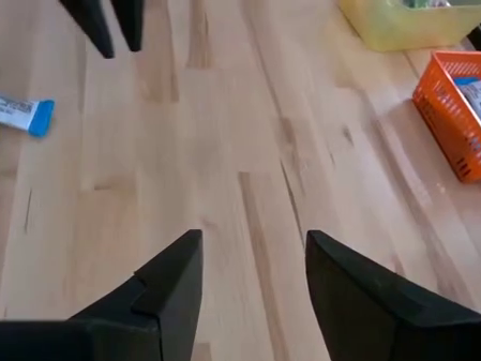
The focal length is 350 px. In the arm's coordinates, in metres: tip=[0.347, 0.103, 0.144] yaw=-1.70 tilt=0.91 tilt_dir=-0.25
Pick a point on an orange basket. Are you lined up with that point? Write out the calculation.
Orange basket: pixel (478, 161)
Going straight down, the gripper lands at: (210, 332)
Error right in the picture ≈ 0.254 m
Error up in the picture ≈ 0.160 m
Picture right, in the arm's axes = (cos(yaw), sin(yaw)) = (cos(-1.70), sin(-1.70)) = (-0.129, -0.992)
Picture up, in the arm's axes = (-sin(yaw), cos(yaw)) = (0.992, -0.129)
Move = error right * picture right + error up * picture up = 0.254 * (-0.129, -0.992) + 0.160 * (0.992, -0.129) = (0.126, -0.273) m
New position = tip + move = (0.347, 0.103) + (0.126, -0.273) = (0.473, -0.170) m
Distance to move = sqrt(0.126^2 + (-0.273)^2) = 0.301 m
Lined up (within 0.02 m)? 0.301 >= 0.02, so no
